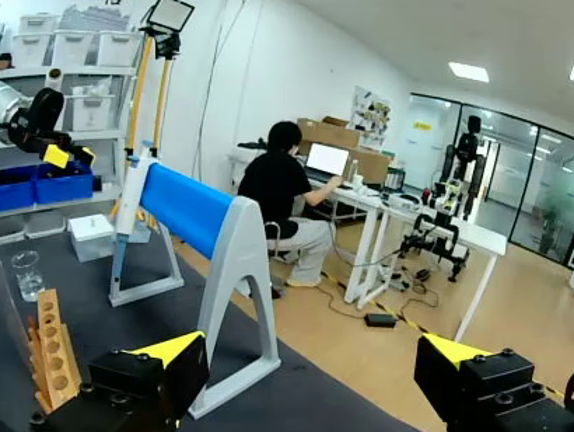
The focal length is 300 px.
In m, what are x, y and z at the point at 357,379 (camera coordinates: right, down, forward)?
(0.346, 0.825, 1.303)

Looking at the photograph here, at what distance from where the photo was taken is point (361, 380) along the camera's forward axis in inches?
50.90

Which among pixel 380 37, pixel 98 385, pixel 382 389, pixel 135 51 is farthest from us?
pixel 380 37

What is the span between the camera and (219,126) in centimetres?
278.4

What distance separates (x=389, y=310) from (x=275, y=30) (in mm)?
2983

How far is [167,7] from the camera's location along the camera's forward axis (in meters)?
1.340

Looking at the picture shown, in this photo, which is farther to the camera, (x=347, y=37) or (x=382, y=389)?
(x=347, y=37)

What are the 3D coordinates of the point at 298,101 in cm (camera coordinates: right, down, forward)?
(12.4, -139.0, 341.5)

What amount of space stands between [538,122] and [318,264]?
15.577 feet

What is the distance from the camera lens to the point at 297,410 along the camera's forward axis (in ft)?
1.099

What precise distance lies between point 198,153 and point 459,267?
2.798m

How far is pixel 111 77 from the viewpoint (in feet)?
4.600

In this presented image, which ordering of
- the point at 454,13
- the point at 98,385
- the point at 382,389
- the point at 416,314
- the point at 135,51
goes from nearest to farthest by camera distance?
the point at 98,385 → the point at 382,389 → the point at 135,51 → the point at 416,314 → the point at 454,13

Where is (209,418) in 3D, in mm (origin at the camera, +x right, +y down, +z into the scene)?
(-105, 252, 301)

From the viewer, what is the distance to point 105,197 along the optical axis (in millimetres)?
1772

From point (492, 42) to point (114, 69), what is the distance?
3607 mm

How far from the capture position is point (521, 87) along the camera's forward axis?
308.1 centimetres

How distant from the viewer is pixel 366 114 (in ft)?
14.462

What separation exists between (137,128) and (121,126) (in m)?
0.192

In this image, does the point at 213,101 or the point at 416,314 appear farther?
the point at 213,101

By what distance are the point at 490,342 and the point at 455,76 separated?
425.4 cm

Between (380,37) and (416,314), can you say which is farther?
(380,37)

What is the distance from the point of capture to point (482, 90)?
159.65 inches
